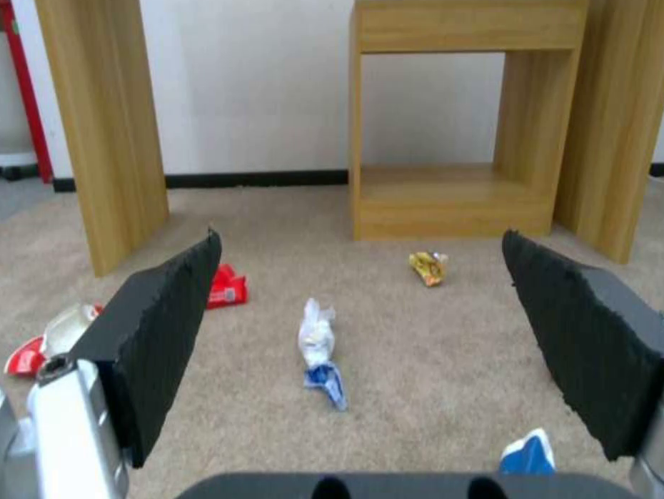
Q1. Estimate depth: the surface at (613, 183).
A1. Approx. 86 cm

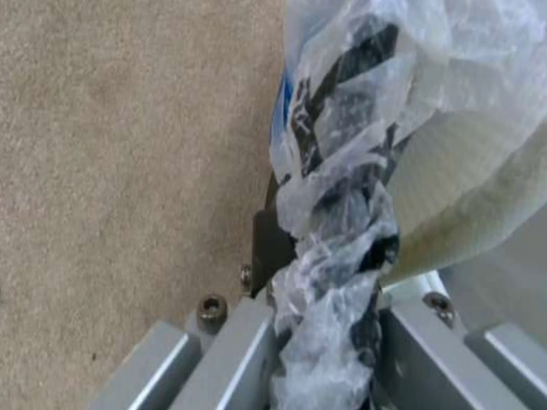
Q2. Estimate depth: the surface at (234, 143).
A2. Approx. 39 cm

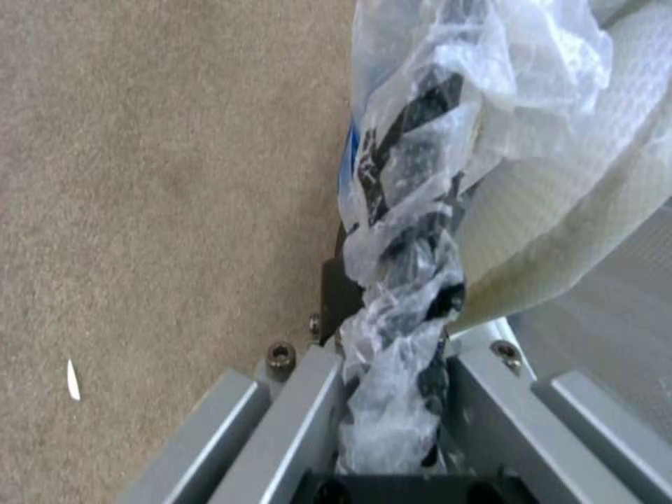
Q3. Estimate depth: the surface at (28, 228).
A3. Approx. 30 cm

